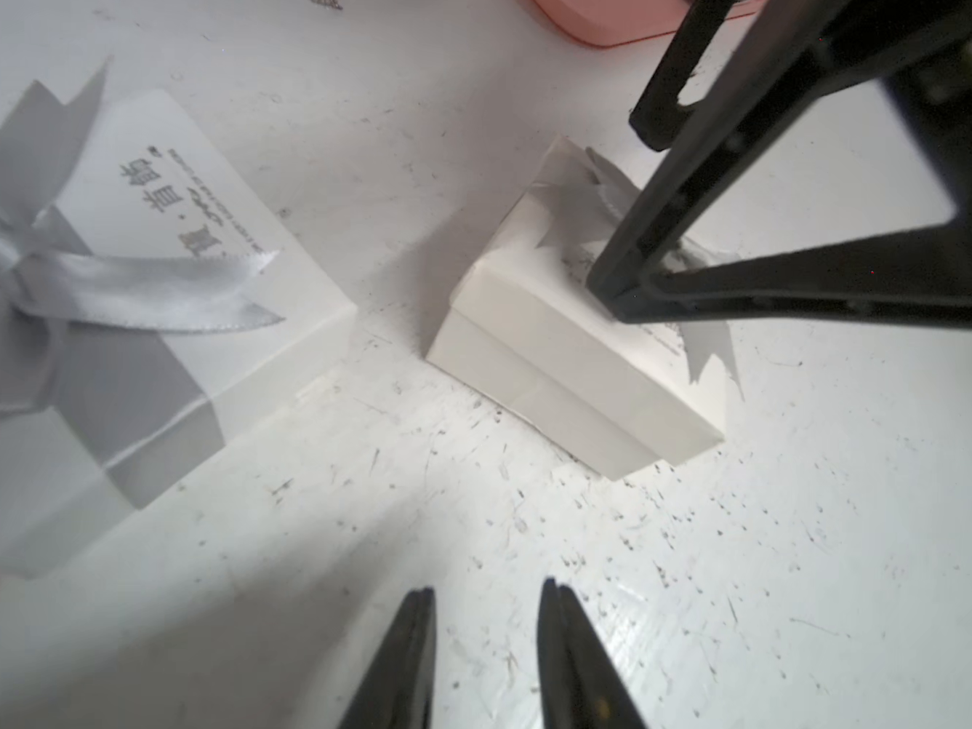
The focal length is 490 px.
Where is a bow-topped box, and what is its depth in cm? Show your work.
Location: (618, 390)
Endpoints: (489, 241), (724, 397)
Size in pixels = sqrt((724 - 489)^2 + (397 - 241)^2) = 282 px
Actual size ≈ 6.9 cm
Depth = focal length * actual size / size in pixels = 490 * 6.9 / 282 = 12.0 cm
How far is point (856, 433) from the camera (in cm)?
21.5
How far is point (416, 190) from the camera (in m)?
0.19
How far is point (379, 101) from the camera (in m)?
0.20
